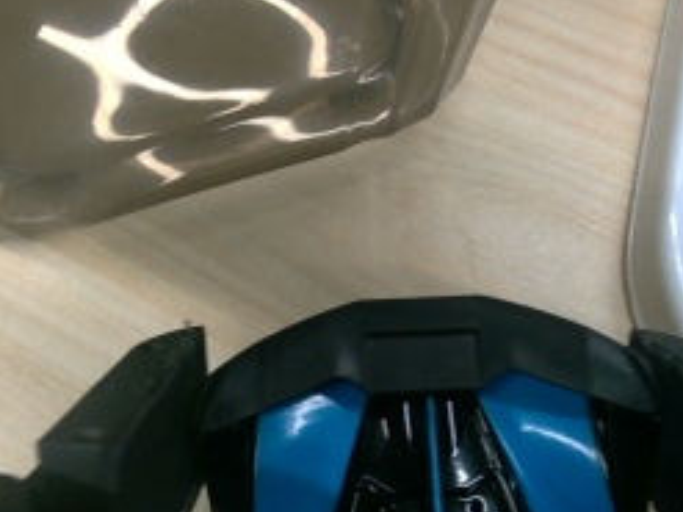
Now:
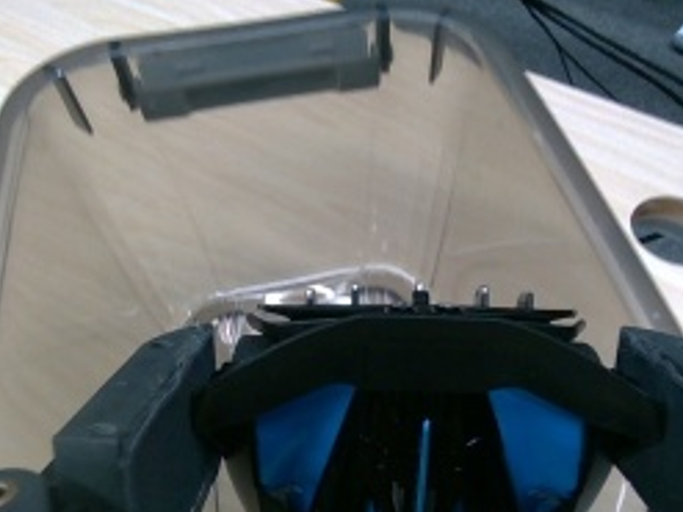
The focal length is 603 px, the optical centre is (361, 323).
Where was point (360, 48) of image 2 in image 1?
out of view
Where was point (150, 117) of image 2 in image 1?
out of view
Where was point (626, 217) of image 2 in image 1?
out of view
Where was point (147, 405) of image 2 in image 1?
on the gripper
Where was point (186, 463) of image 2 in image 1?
on the gripper
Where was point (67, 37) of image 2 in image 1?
out of view
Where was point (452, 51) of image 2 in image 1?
out of view
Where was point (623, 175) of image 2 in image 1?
out of view
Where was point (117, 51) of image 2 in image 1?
out of view
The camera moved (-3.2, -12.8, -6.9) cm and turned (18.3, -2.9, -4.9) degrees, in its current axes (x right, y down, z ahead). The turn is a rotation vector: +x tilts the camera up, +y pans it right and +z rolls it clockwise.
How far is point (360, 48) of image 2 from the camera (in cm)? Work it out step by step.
In image 1: out of view, so can't triangulate
Depth ≈ 21.9 cm
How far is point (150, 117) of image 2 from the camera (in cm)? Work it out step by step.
In image 1: out of view, so can't triangulate
Depth ≈ 22.0 cm
